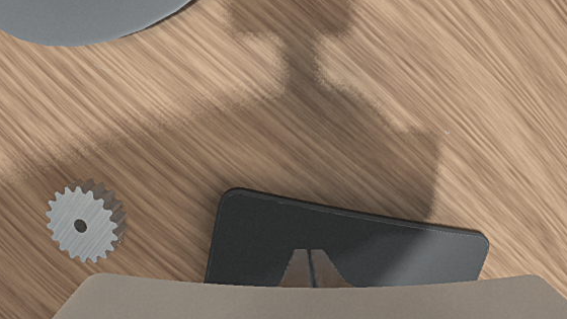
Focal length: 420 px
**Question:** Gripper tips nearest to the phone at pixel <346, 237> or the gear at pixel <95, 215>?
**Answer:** The phone.

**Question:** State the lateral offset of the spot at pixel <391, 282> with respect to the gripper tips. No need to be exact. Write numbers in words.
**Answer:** Right by fifty-one millimetres.

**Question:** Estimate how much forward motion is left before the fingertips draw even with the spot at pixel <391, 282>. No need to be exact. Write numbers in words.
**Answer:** Sixty-eight millimetres.

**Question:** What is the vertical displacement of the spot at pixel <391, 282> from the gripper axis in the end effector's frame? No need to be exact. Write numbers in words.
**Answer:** Down by fifty-five millimetres.

